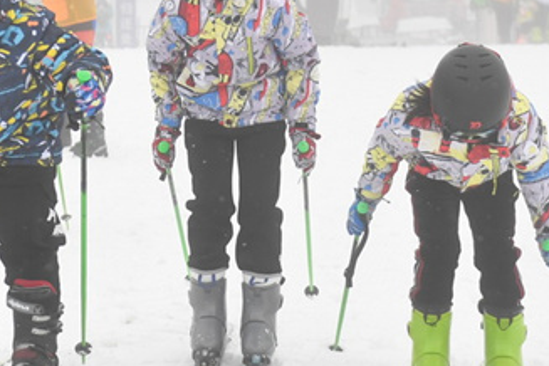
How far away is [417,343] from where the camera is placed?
4288mm

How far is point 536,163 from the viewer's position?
4072 millimetres

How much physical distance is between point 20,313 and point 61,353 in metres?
0.72

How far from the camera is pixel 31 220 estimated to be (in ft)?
13.1

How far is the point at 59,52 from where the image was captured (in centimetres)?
384

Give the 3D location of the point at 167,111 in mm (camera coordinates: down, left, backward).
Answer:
(-283, 425, -4465)

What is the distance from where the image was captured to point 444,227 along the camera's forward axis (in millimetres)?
4211

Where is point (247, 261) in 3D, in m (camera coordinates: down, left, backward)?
(0.31, 0.11, -4.44)

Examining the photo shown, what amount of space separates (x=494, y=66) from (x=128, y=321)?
2.27 m

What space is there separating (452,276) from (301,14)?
1.14m

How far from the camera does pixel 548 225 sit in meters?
4.18

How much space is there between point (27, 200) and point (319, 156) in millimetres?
5808

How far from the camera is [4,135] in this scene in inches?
152

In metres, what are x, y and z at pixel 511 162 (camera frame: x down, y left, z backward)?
(-0.07, -0.82, -4.08)

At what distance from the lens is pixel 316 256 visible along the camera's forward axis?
6.90m

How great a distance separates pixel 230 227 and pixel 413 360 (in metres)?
0.88

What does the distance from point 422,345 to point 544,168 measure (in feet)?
2.55

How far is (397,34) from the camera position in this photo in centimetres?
2874
